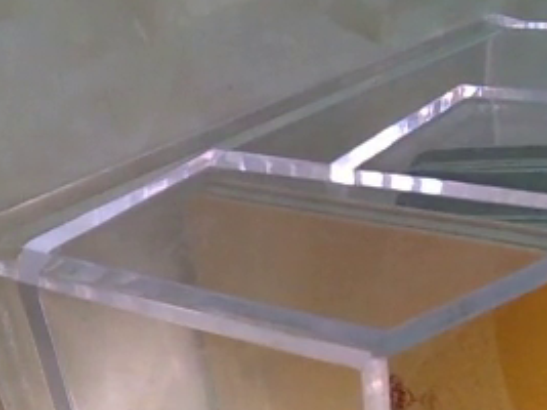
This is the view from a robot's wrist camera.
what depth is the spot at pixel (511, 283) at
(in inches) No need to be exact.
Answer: 3in
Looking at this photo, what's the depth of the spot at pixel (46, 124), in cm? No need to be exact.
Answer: 9cm
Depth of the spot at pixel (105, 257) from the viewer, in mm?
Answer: 88mm
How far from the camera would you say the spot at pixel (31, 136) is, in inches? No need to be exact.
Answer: 4in
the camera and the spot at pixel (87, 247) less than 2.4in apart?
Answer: Nope
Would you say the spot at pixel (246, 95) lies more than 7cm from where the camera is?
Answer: Yep
